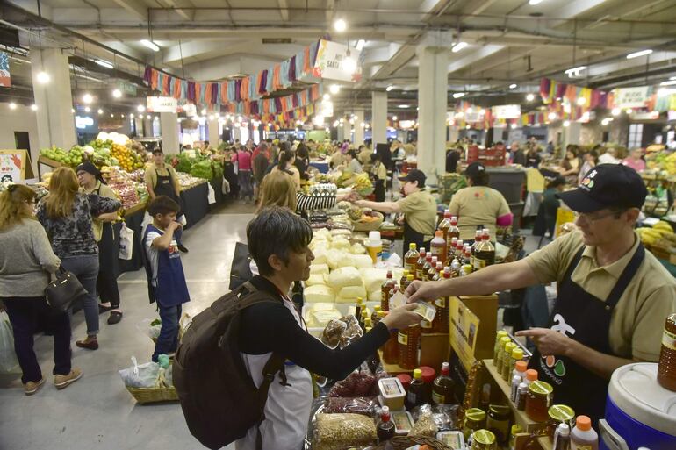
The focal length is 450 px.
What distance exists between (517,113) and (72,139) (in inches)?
644

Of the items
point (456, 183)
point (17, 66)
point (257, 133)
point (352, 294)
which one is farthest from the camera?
point (257, 133)

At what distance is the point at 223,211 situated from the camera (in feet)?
44.2

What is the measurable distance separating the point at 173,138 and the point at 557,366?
17.0 m

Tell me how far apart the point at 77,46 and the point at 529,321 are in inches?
481

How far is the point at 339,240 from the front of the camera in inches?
193

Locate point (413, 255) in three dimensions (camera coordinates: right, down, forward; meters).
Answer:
(0.50, 0.20, 3.01)

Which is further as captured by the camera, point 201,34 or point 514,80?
point 514,80

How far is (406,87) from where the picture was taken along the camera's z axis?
2497cm

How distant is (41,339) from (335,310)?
378cm

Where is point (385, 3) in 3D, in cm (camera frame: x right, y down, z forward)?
(109, -505, 1037)

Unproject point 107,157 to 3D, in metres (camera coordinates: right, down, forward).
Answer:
(-4.32, -1.27, 8.52)

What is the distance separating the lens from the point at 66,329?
160 inches

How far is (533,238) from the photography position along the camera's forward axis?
1008 centimetres

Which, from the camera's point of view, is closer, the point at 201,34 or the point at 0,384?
the point at 0,384

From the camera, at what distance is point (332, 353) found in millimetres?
1651

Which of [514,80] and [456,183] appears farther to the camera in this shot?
[514,80]

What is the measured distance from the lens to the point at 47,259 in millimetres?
3785

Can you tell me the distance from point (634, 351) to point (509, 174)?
9005mm

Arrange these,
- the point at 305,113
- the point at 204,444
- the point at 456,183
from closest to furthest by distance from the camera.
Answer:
the point at 204,444 < the point at 456,183 < the point at 305,113

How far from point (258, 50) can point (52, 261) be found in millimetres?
13020

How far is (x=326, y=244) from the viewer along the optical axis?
189 inches

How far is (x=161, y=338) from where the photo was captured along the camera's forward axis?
14.1 feet
